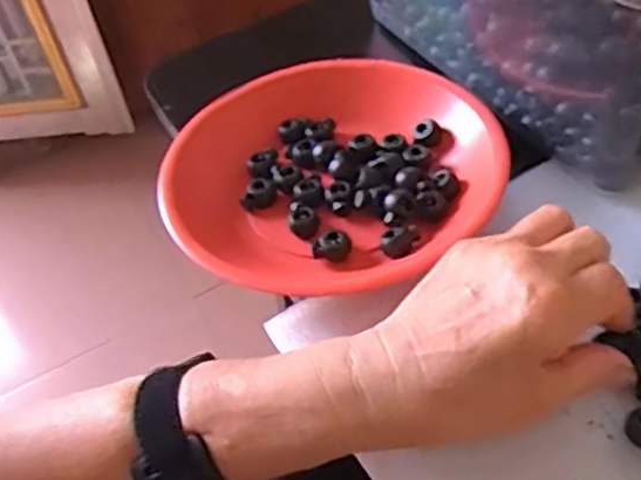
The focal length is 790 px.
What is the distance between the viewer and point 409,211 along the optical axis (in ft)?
1.423

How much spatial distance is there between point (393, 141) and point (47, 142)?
117.1 centimetres

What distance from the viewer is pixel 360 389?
320 millimetres

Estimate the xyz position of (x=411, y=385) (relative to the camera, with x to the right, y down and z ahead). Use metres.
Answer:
(0.037, 0.058, 0.315)

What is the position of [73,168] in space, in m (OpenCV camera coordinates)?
(-0.477, -0.139, 1.539)

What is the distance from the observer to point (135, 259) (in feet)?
5.372

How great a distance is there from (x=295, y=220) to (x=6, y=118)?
1.167 metres

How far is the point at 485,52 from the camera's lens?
467mm

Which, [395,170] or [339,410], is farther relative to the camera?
[395,170]

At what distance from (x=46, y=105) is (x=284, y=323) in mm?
1164

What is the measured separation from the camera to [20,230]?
63.04 inches

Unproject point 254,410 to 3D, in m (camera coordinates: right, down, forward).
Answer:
(-0.027, 0.071, 0.329)

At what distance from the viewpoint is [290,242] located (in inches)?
17.43

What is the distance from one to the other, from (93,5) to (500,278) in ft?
4.886

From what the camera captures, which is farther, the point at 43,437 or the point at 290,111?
the point at 290,111

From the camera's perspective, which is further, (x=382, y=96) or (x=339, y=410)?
(x=382, y=96)

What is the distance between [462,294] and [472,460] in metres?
0.079

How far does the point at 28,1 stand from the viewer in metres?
1.341

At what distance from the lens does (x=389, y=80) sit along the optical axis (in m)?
0.502

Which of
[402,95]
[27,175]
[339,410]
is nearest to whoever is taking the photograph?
[339,410]

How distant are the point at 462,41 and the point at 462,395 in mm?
262

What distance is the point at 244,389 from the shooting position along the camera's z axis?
0.336 metres

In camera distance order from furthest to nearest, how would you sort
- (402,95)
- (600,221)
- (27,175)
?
(27,175)
(402,95)
(600,221)
